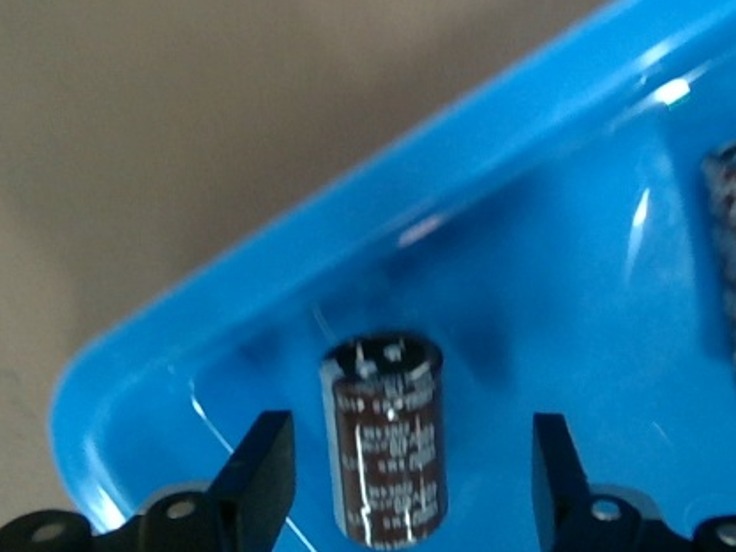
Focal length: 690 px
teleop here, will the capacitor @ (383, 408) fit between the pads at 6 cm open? yes
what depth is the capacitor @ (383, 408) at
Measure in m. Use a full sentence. The capacitor @ (383, 408) lies at roughly 0.157 m from the camera.
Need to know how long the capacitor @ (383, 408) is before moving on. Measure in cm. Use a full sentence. Judging from the image, the capacitor @ (383, 408) is about 5.3 cm long.
